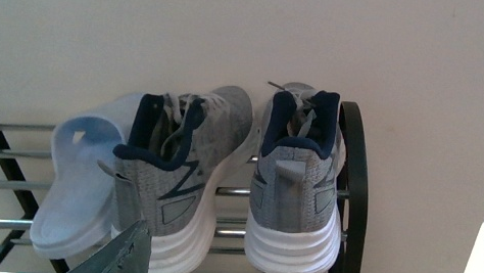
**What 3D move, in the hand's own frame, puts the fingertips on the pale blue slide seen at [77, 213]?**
left by 8.2 inches; down by 7.0 inches; forward by 8.7 inches

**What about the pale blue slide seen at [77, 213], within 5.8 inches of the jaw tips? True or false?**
false

